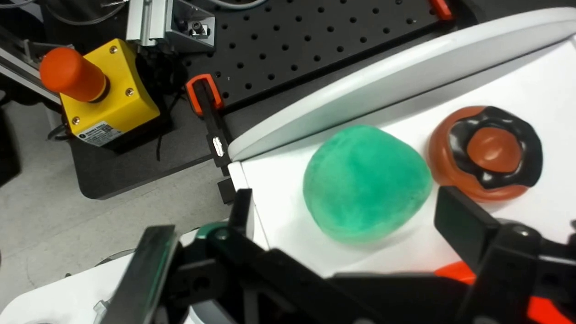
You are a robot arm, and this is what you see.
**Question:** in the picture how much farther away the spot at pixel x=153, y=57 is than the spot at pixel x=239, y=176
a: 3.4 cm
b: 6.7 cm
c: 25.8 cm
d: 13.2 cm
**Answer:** d

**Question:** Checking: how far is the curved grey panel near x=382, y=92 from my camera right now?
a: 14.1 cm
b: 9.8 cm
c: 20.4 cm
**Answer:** c

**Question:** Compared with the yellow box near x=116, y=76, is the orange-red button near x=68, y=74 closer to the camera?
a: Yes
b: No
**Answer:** a

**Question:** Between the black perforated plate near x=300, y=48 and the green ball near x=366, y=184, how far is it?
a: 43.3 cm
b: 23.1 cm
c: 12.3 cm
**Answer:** b

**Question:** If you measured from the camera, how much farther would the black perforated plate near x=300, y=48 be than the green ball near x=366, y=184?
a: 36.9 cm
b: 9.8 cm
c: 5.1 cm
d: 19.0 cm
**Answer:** d

